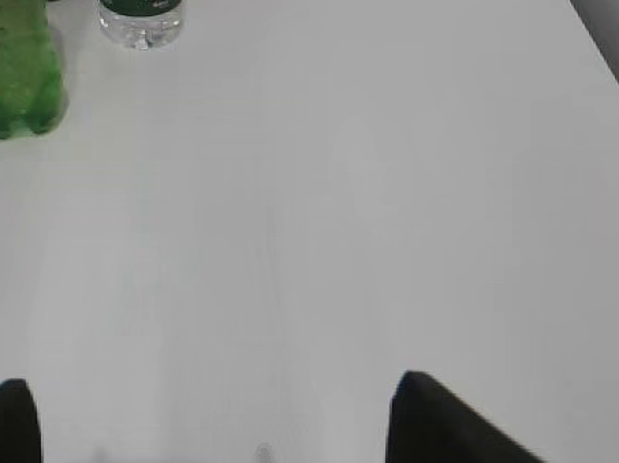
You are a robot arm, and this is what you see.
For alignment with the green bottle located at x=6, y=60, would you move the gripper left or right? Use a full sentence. Aligning the TCP with the green bottle located at x=6, y=60 requires a shift to the left.
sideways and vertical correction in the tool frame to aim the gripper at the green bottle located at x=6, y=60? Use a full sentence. The sideways and vertical offset from the gripper's axis to the green bottle located at x=6, y=60 is 105 mm to the left and 37 mm up.
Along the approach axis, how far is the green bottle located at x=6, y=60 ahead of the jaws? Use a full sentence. To be level with the green bottle located at x=6, y=60, the gripper must still advance 269 mm.
